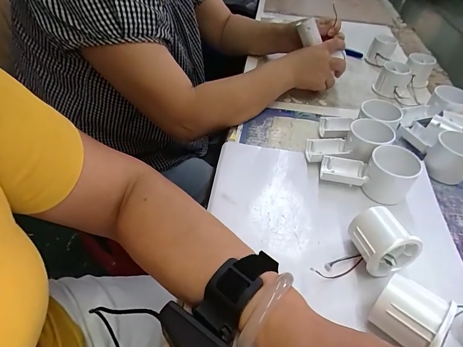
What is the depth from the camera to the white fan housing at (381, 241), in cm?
31.7
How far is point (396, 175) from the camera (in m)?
0.36
